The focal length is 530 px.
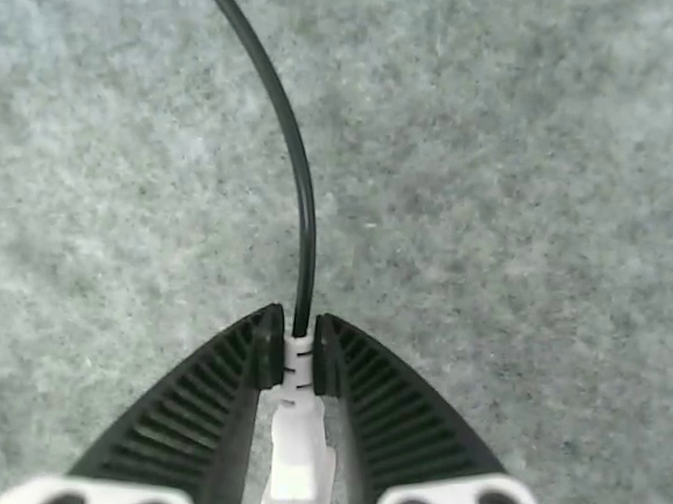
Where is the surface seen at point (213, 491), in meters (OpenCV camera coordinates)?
(-0.018, 0.036, 0.079)

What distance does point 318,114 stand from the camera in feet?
0.421

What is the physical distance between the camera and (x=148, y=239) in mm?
132

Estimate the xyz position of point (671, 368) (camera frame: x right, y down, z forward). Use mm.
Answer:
(85, 29, 134)

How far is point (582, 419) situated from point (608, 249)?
4.4 cm

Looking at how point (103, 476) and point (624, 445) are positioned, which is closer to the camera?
point (103, 476)

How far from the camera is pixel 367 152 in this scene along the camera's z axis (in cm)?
12.9

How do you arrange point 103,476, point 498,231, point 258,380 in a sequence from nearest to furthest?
point 103,476, point 258,380, point 498,231

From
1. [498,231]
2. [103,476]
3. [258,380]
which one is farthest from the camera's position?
[498,231]

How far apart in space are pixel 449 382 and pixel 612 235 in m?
0.054

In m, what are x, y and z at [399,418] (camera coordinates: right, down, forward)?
(0.011, 0.029, 0.094)

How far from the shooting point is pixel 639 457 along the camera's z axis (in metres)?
0.137

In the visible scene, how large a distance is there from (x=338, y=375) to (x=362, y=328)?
2.7cm

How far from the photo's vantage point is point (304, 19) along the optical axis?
4.96 inches

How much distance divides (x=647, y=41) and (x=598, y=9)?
0.014 metres

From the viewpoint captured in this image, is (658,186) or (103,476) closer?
(103,476)

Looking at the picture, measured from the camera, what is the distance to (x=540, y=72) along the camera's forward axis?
0.415ft

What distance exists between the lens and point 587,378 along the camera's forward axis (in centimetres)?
13.5

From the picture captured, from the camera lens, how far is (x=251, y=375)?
0.348ft

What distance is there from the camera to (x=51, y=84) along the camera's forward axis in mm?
129

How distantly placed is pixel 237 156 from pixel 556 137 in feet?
0.256

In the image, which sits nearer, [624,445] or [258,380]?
[258,380]

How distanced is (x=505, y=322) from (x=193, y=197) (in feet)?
0.276
